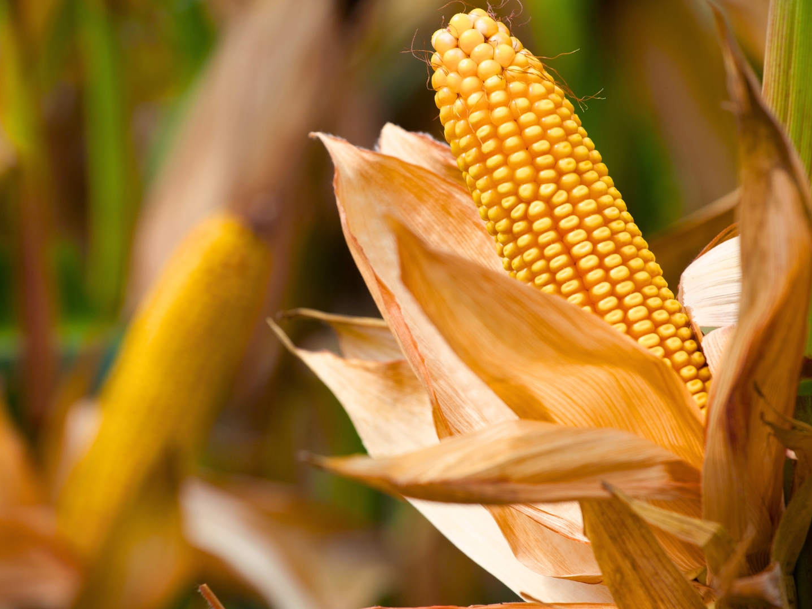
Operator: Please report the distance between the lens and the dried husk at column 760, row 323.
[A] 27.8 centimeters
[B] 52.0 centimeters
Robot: [A] 27.8 centimeters
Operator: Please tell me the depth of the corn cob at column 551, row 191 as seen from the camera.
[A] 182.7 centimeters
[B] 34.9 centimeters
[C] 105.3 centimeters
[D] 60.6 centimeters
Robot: [B] 34.9 centimeters
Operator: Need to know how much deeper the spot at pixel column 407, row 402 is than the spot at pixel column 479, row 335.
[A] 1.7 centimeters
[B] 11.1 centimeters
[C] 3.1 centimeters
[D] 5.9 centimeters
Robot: [B] 11.1 centimeters
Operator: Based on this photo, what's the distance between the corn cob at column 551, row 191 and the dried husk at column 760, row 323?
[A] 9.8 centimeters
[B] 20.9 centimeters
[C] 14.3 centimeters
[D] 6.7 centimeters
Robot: [A] 9.8 centimeters
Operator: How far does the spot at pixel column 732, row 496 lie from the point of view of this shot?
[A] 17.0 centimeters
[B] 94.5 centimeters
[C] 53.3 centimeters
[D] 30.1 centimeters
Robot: [D] 30.1 centimeters
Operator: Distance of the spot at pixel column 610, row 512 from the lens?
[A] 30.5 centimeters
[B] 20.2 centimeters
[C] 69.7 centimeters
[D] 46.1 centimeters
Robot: [A] 30.5 centimeters
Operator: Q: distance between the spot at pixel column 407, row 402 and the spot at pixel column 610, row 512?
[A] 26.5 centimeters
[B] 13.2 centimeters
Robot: [B] 13.2 centimeters
